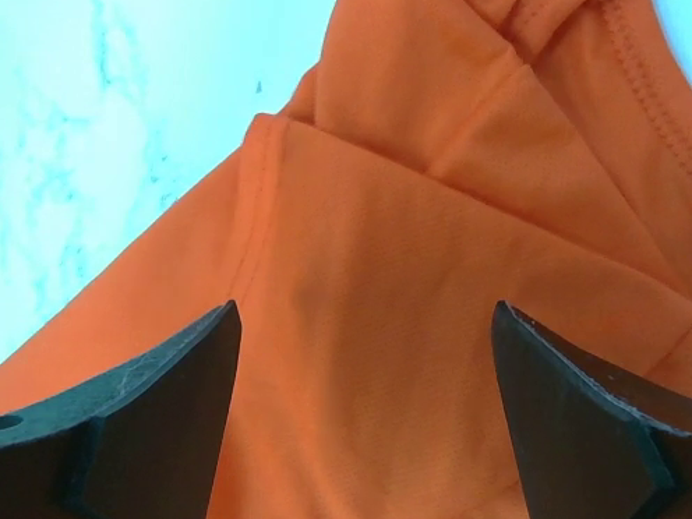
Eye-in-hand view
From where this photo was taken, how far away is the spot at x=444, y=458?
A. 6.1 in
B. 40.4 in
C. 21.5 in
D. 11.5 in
A
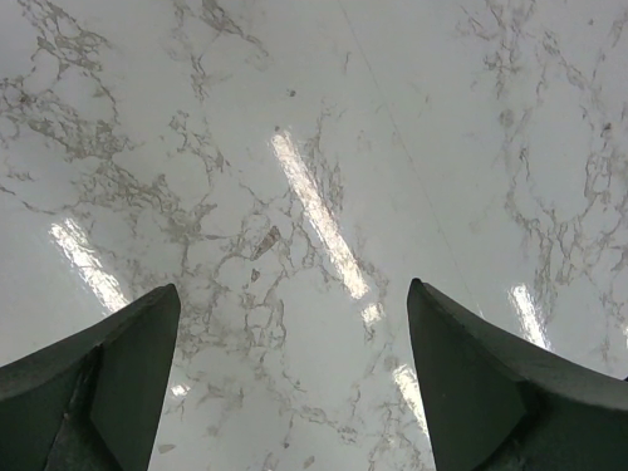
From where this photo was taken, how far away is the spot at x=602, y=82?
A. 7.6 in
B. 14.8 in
B
